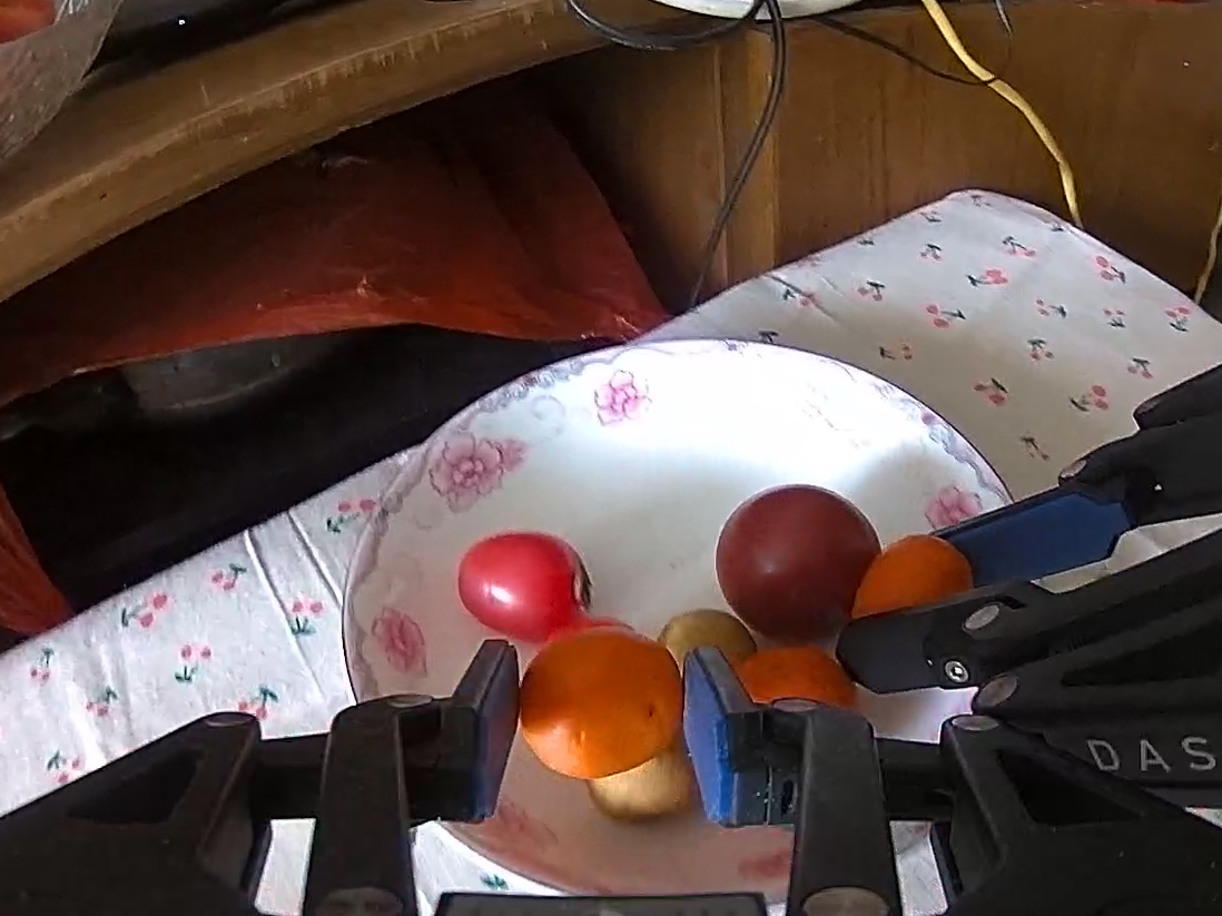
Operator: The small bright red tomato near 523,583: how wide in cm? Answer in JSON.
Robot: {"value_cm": 3.4}
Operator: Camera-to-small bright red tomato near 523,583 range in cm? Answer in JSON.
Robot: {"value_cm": 21.0}
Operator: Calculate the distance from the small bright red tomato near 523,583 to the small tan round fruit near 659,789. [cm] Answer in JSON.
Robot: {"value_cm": 6.5}
